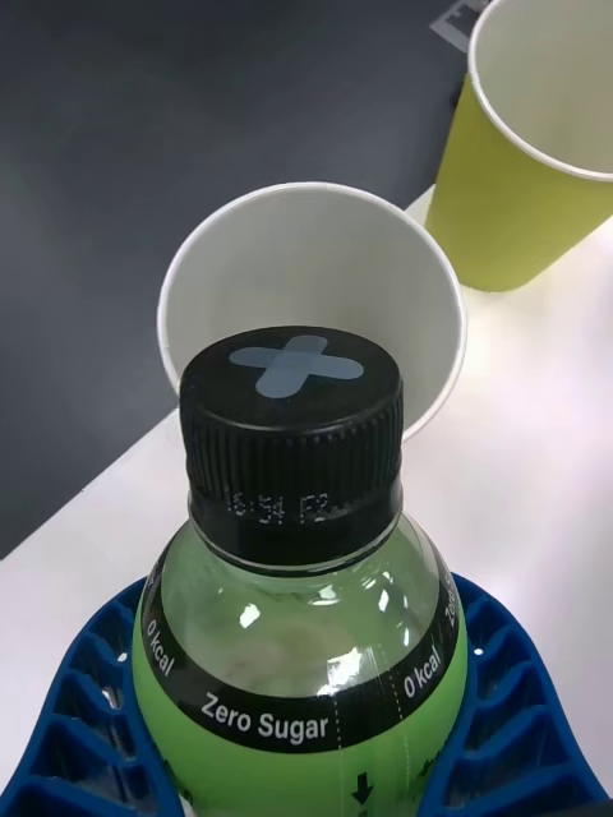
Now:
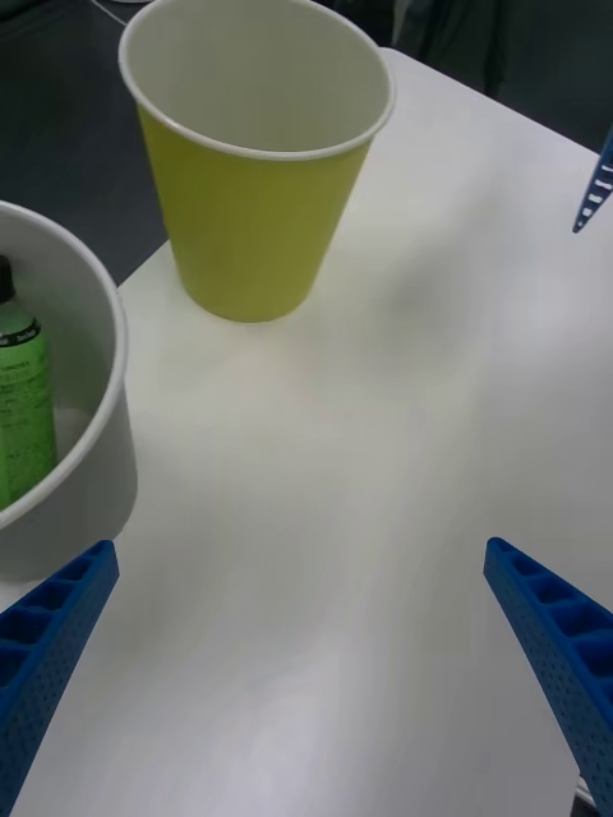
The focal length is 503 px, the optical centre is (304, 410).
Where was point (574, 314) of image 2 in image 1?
out of view
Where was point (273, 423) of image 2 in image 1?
[483, 384]
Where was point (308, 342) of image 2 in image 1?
[526, 316]
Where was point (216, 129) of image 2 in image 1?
[501, 105]
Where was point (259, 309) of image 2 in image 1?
[493, 280]
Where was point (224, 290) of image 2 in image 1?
[470, 260]
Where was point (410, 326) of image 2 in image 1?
out of view
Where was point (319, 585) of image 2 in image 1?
[499, 528]
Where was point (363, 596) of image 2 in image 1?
[533, 547]
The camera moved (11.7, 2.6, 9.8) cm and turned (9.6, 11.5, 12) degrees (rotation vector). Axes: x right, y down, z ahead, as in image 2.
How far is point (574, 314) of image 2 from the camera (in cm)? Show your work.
Match in image 1: out of view, so can't triangulate
Estimated depth ~ 64.4 cm
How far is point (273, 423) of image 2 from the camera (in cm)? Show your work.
Match in image 1: (483, 384)
Lens distortion: small
Without the rotation = (483, 384) rotated by (-9.6, -11.5, -12) degrees = (376, 443)
Disparity in x = 376 - 273 = 103 px
Pixels from centre = 376 - 304 = 72 px
Depth = (focal length * move right - pixels from centre * move ahead) / disparity = (503 * 11.7 - 72 * 9.8) / 103 = (5885.1 - 705.6) / 103 = 5179.5 / 103 = 50.3 cm
